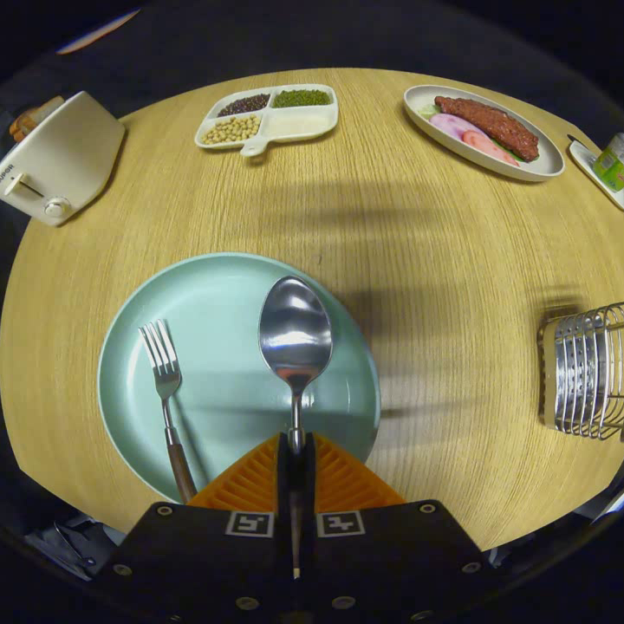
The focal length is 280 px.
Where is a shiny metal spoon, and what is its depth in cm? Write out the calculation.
Pixel: (295, 328)
Opposite edges: (272, 371), (331, 353)
Span in the image = sqrt((331 - 272)**2 + (371 - 353)**2) = 62 px
Real span ~ 3.3 cm
Depth = focal length * real span / span in the image = 280 * 3.3 / 62 = 14.9 cm
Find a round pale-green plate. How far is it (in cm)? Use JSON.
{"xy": [230, 401], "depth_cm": 19.3}
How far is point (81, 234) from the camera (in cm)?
27.3
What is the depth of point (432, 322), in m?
0.187
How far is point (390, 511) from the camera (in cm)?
6.4
